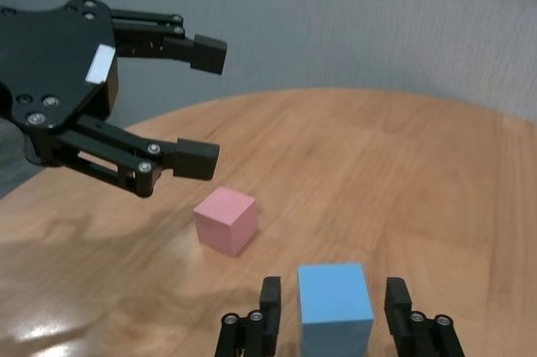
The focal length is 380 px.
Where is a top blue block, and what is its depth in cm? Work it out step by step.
Pixel: (334, 307)
Edges: (300, 314), (372, 311)
Apparent span = √((372 − 300)² + (314 − 311)²) = 72 px
Real span ≈ 3.0 cm
Distance = focal length × real span ÷ apparent span = 380 × 3.0 ÷ 72 = 15.8 cm
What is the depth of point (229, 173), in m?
0.33
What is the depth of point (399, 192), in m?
0.32
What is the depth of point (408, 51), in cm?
47.2
